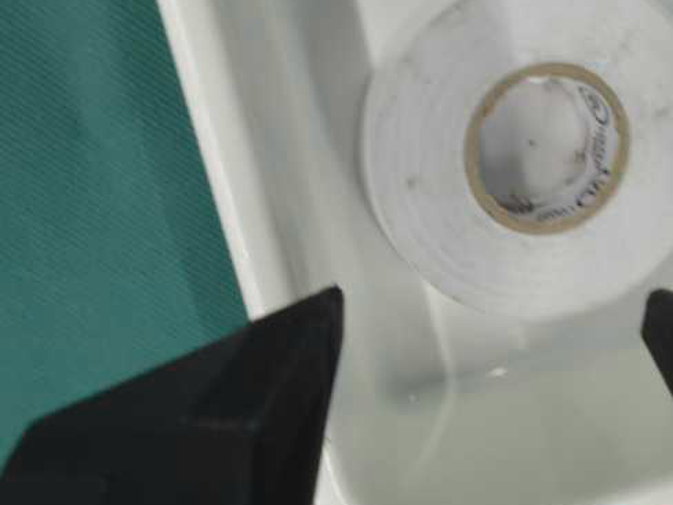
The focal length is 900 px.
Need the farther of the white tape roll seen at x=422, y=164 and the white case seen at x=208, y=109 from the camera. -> white tape roll
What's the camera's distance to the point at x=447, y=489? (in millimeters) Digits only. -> 195
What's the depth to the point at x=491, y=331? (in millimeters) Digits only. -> 221
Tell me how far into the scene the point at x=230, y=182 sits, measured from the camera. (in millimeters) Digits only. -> 163
